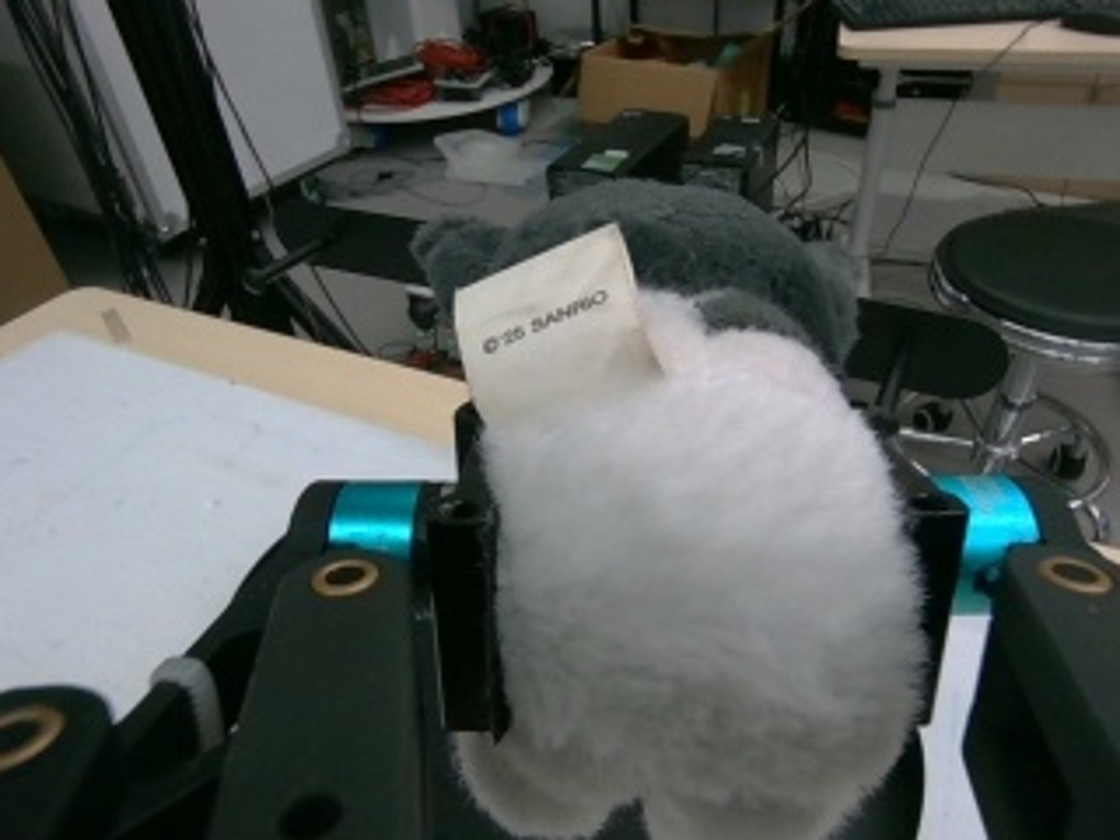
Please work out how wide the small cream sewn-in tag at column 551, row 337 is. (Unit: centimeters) The width of the small cream sewn-in tag at column 551, row 337 is 2.1 centimeters.
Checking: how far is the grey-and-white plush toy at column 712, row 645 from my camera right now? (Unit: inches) The camera sees the grey-and-white plush toy at column 712, row 645 at a depth of 2.7 inches.
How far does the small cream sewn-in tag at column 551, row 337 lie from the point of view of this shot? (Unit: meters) The depth of the small cream sewn-in tag at column 551, row 337 is 0.084 meters.
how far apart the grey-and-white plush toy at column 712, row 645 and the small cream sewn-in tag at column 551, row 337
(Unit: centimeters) Between the grey-and-white plush toy at column 712, row 645 and the small cream sewn-in tag at column 551, row 337, the distance is 3.6 centimeters.
